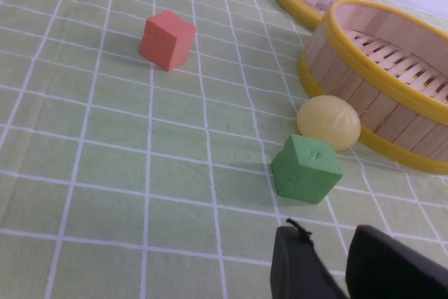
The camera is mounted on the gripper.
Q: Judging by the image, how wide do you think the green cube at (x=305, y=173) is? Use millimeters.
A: Somewhere near 51 millimeters.
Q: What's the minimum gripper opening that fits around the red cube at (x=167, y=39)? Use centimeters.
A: Best guess: 4.8 centimeters.
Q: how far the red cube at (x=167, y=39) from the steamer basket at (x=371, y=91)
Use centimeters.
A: I'd say 18.6 centimeters.
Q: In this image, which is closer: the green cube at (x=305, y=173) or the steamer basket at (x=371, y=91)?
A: the green cube
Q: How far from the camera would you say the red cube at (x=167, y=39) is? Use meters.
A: 0.333 meters, roughly.
